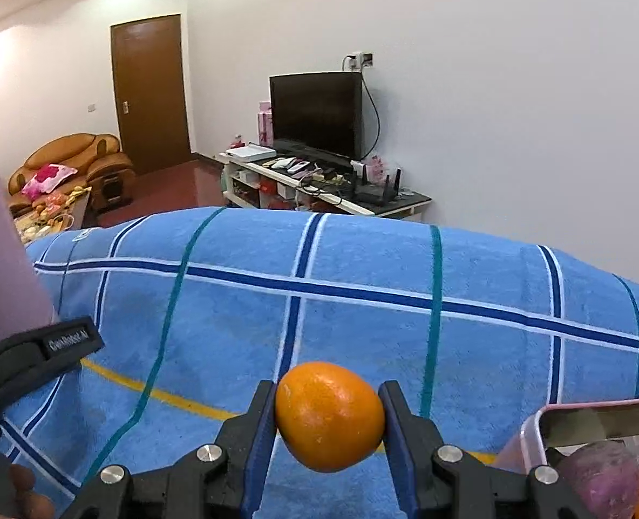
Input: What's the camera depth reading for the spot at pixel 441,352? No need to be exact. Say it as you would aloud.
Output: one hundred sixty-three millimetres
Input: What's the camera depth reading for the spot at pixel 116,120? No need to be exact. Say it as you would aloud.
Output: three thousand two hundred sixty-nine millimetres
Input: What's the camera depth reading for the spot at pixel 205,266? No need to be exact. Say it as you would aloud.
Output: two hundred two millimetres
